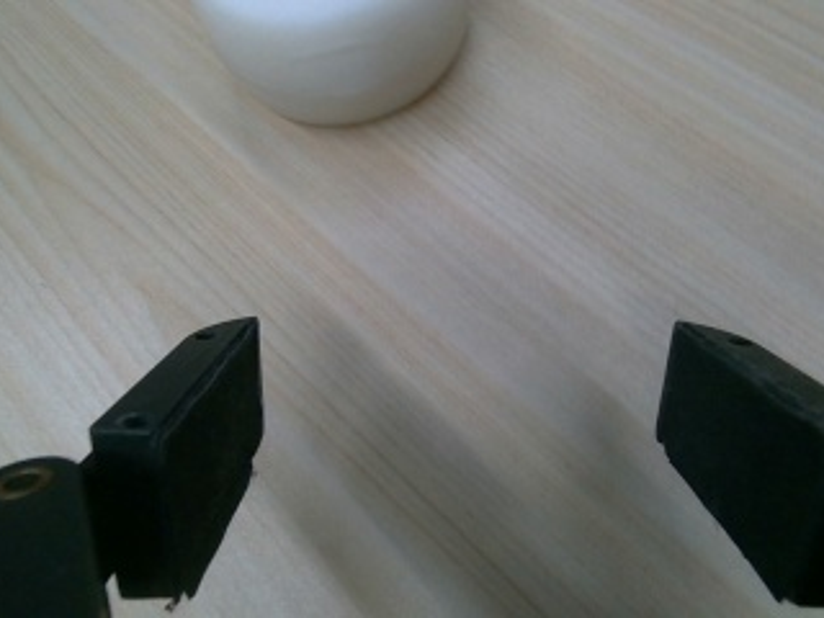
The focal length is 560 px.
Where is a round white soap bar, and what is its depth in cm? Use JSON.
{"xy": [336, 57], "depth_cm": 11.5}
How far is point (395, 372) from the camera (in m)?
0.126
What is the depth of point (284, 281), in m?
0.135
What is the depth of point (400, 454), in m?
0.122
